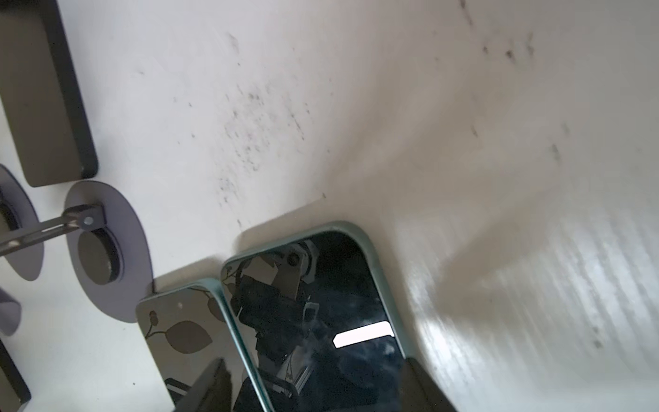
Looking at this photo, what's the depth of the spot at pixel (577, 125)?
3.3 in
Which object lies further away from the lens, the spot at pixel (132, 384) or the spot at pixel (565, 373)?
the spot at pixel (132, 384)
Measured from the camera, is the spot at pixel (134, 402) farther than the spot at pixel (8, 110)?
yes
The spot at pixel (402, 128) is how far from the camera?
4.0 in
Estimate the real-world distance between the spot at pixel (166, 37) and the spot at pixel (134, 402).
8.4 in
